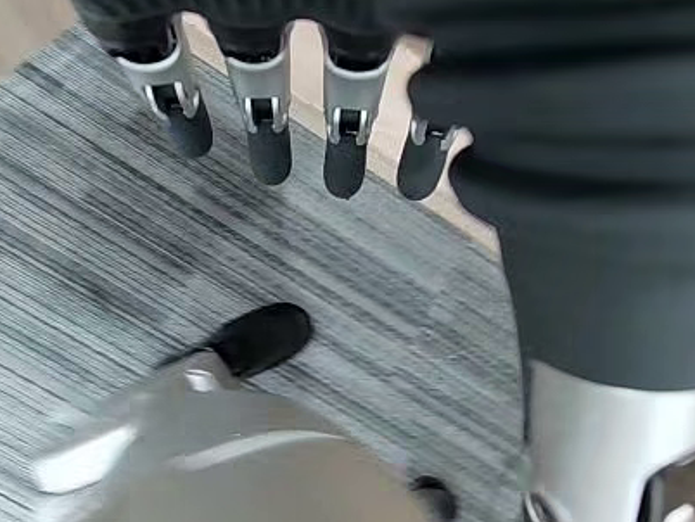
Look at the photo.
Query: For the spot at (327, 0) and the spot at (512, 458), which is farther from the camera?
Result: The spot at (512, 458).
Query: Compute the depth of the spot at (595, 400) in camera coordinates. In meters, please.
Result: 0.061 metres.
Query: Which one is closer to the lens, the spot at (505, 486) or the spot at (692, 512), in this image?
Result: The spot at (692, 512).
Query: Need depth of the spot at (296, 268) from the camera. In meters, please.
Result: 0.611 metres.
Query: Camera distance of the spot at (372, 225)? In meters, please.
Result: 0.633 metres.
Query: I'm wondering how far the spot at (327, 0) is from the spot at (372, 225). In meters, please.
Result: 0.559 metres.
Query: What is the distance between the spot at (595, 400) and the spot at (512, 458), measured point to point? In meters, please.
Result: 0.625 metres.
